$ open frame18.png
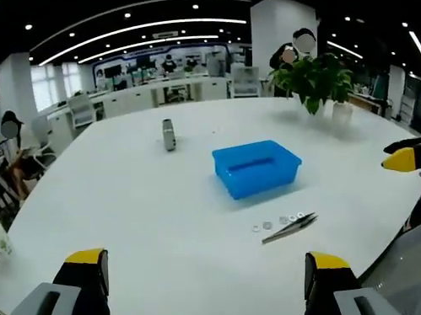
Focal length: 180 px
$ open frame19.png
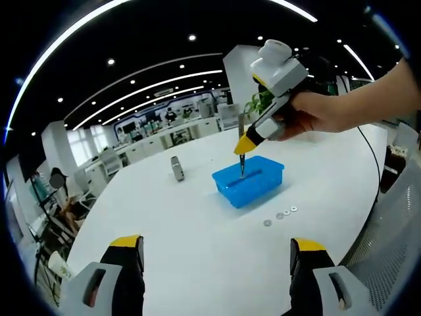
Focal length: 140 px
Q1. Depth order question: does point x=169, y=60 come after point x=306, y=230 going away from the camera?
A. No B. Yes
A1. B

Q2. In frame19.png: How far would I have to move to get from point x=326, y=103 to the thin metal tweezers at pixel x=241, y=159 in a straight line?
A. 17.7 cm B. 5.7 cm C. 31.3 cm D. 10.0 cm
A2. A

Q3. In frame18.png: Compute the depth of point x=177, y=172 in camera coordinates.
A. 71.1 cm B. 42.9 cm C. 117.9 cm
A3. B

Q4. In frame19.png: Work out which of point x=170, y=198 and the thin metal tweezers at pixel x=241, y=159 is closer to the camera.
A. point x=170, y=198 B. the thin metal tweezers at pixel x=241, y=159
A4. B

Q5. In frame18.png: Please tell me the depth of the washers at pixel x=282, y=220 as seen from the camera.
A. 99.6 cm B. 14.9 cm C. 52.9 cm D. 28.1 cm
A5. D

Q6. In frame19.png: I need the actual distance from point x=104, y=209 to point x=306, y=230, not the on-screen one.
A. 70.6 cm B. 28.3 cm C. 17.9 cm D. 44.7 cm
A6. A

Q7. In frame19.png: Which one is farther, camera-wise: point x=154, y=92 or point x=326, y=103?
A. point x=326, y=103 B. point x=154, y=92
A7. B

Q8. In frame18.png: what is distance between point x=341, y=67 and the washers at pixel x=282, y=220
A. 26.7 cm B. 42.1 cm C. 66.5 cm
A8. C

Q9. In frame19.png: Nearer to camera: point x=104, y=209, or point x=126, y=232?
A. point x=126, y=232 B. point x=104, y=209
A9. A

